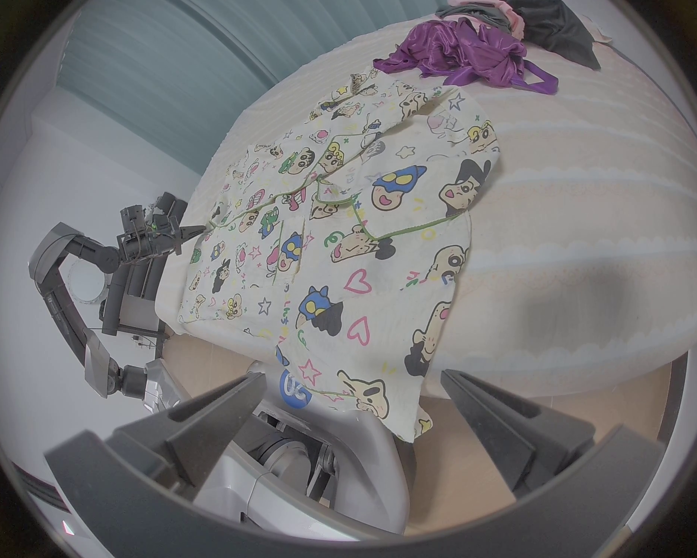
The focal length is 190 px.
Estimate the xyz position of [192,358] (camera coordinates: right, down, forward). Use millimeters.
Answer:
(-1261, 643, 1232)

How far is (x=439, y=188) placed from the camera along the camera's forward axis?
14.3cm

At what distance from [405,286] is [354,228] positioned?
7.5cm

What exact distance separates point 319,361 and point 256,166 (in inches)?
17.71

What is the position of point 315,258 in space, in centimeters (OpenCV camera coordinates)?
(-3.4, -2.1, 19.7)

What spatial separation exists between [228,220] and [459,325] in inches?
17.75

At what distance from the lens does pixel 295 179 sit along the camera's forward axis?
0.883ft

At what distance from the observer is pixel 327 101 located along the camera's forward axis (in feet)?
0.971

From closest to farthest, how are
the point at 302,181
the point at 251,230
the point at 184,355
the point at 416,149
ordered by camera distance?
the point at 416,149
the point at 302,181
the point at 251,230
the point at 184,355

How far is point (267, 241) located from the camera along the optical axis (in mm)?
261

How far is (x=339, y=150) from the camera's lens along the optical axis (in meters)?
0.243

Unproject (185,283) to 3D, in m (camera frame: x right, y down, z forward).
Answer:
(-0.442, 0.012, 0.425)

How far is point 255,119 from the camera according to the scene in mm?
656

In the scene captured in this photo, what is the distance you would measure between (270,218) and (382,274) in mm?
209

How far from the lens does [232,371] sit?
926mm

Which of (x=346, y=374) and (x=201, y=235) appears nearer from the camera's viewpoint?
(x=346, y=374)

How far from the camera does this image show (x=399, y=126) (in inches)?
8.24

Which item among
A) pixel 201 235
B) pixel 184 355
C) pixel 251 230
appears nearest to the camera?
pixel 251 230

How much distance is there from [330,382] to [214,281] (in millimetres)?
296

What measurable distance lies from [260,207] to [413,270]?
284 millimetres

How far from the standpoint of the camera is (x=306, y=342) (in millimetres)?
182

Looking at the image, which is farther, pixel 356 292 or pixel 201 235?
pixel 201 235

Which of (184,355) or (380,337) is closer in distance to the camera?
(380,337)
